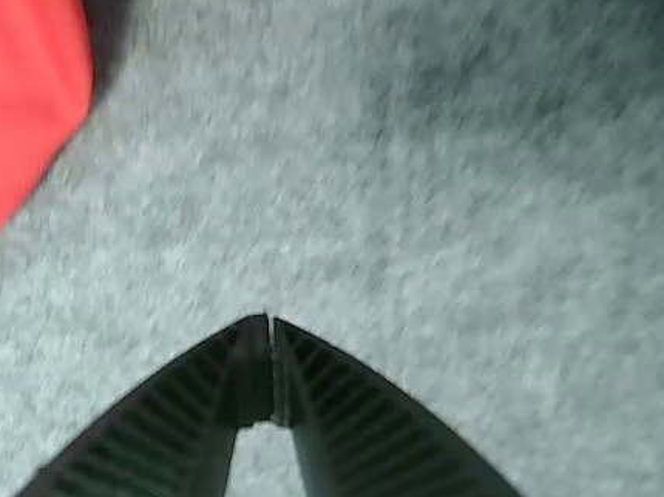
Roughly how far is point (198, 412) from point (471, 460) in the actual scene? No need to be exact. Tell me briefly.
Estimated: 4cm.
depth check: point (198, 412) vs point (464, 90), which is farther
Answer in a sentence.
Point (464, 90), it's more distant.
Find the real distance, not the image one, between point (464, 90) and point (153, 366). No need to be exact. Tell me briefly.
Somewhere around 12cm.
Check: point (153, 366) nearer than 40cm to camera? Write 1 for yes and 0 for no.
1
Tell me which of point (459, 162) and point (88, 473) sits nearer to the lens. Answer in a sentence.
The nearer one is point (88, 473).
